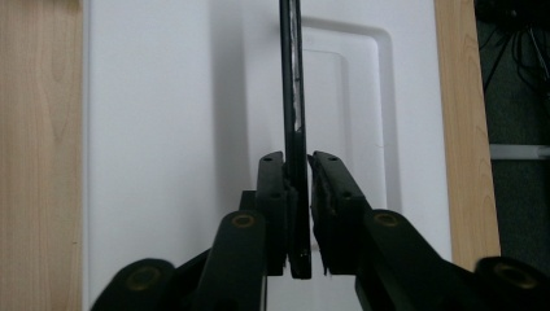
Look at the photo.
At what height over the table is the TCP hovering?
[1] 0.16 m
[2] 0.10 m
1
